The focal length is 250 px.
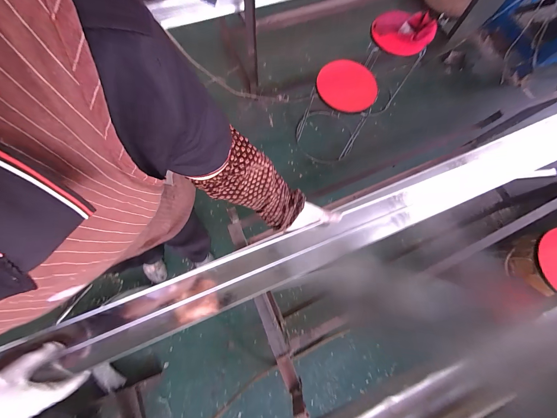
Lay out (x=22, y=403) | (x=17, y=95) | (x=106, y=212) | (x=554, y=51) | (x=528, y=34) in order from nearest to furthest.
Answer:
(x=17, y=95) → (x=106, y=212) → (x=22, y=403) → (x=554, y=51) → (x=528, y=34)

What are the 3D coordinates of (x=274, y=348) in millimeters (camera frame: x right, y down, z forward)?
(-10, 398, 700)

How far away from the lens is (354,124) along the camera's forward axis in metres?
1.507

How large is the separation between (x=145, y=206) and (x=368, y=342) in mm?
1297

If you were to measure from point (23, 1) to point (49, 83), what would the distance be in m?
0.033

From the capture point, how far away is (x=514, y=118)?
113.4 centimetres

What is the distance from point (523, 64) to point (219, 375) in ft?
8.598

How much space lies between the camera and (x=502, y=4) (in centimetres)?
155.2

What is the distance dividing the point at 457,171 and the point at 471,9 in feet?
5.635

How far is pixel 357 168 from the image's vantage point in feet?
4.663

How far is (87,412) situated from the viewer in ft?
3.440

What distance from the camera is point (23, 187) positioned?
5.43 inches

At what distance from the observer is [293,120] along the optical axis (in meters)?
1.521

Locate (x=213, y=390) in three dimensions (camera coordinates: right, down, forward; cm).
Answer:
(-30.0, 83.9, 113.5)

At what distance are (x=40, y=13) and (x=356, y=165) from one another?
1440mm

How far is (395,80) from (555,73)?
45.54 inches

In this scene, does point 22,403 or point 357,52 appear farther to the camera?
point 357,52

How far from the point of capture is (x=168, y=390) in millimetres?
1127

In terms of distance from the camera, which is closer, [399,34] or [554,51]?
[399,34]

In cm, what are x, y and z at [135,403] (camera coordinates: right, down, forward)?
(-63.5, 86.3, 109.3)

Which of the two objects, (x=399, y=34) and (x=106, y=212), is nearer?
(x=106, y=212)

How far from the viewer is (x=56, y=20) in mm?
115

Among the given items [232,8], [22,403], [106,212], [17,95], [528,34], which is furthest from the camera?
[528,34]
